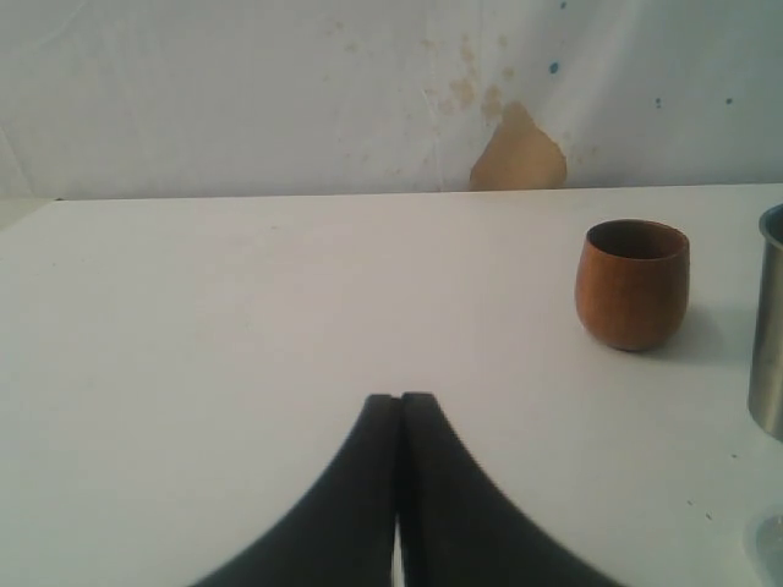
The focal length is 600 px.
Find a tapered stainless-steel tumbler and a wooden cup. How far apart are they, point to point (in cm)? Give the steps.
Tapered stainless-steel tumbler: at (765, 400), depth ≈ 34.7 cm
Wooden cup: at (634, 263), depth ≈ 38.0 cm
Difference in the image plane ≈ 9.9 cm
Depth difference = 38.0 - 34.7 = 3.3 cm
Total distance = sqrt(difference in the image plane^2 + depth difference^2) = sqrt(9.9^2 + 3.3^2) = 10.4 cm
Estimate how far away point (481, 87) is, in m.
0.666
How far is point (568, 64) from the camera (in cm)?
64.2
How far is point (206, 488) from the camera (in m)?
0.346
